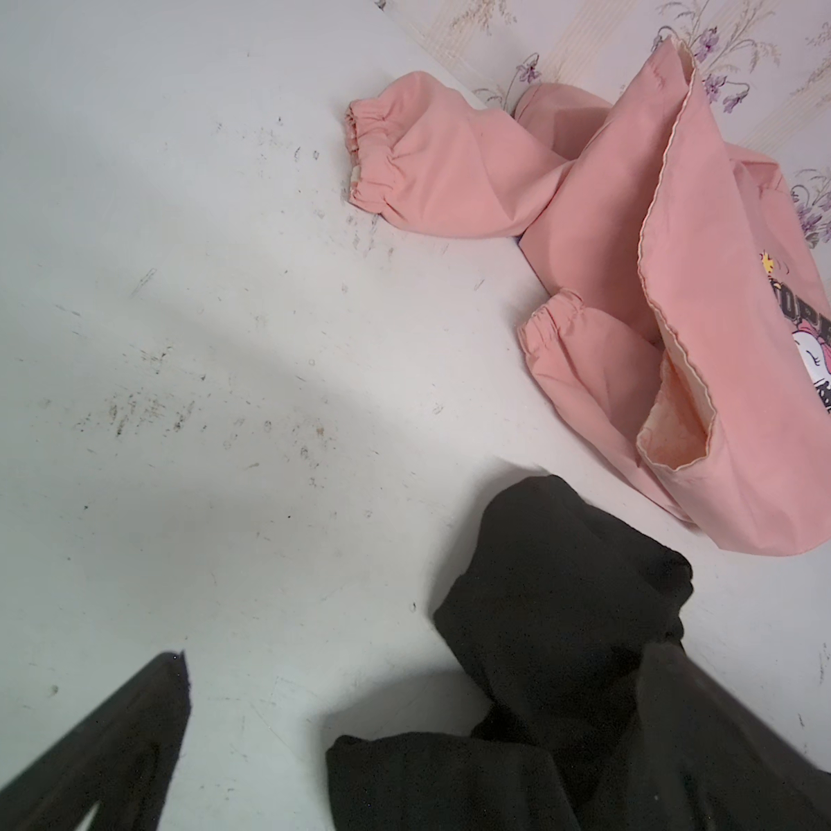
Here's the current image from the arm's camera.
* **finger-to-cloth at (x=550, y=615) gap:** 163 mm.
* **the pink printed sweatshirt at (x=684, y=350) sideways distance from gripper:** Right 170 mm.
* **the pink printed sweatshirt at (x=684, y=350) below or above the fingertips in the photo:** Above.
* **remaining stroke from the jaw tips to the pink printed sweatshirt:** 214 mm.
